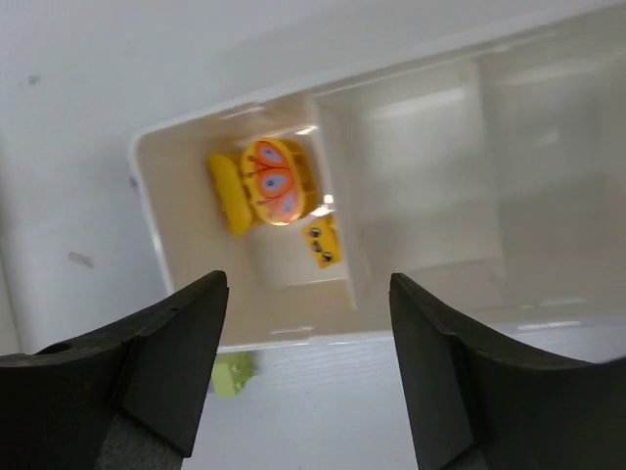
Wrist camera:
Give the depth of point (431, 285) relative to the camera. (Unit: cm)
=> 26.9 cm
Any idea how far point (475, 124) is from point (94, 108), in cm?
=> 31.4 cm
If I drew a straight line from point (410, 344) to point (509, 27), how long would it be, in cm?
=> 14.3 cm
